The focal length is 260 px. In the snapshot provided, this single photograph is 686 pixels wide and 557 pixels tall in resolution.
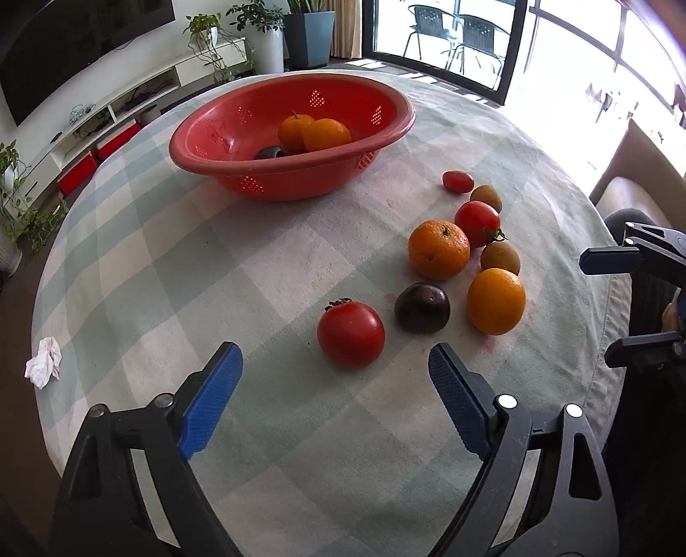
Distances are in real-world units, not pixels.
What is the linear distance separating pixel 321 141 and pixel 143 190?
196mm

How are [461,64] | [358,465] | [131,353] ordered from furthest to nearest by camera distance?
[461,64] > [131,353] > [358,465]

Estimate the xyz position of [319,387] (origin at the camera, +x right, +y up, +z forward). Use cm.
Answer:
(-0.8, -5.7, 12.5)

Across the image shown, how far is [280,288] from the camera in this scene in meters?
0.155

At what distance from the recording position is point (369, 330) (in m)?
0.118

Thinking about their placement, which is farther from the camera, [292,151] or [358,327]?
[292,151]

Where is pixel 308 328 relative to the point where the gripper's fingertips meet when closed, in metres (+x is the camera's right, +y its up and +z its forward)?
(-0.014, 0.005, 0.011)

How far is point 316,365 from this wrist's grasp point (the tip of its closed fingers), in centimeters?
1.5

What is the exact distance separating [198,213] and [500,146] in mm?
333

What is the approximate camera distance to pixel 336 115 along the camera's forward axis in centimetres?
24.0

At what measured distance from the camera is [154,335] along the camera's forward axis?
0.136 metres

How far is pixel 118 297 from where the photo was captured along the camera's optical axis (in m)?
0.149

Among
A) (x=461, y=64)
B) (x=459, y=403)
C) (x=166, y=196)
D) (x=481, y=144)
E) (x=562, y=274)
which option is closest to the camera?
(x=459, y=403)

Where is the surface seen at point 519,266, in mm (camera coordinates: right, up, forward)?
(117, 5, 139)

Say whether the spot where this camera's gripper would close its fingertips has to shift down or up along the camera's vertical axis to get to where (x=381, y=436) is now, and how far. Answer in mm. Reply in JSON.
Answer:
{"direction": "down", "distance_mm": 45}

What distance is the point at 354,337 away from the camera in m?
0.115

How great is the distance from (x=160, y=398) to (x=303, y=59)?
2401 millimetres

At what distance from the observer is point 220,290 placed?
0.506ft

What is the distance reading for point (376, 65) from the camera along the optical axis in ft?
5.838

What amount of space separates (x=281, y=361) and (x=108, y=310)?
143 mm

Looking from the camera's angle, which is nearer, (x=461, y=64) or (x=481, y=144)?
(x=481, y=144)

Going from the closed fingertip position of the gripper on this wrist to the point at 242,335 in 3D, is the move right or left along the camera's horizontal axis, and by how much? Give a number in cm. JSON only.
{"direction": "left", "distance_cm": 5.2}

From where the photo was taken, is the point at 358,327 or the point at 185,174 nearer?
the point at 358,327

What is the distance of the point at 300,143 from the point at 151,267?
6.39 inches

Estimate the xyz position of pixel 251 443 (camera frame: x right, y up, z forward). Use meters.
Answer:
(-0.042, -0.085, 0.108)

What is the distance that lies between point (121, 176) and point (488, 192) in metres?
0.401

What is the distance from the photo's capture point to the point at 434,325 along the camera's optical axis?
0.416ft
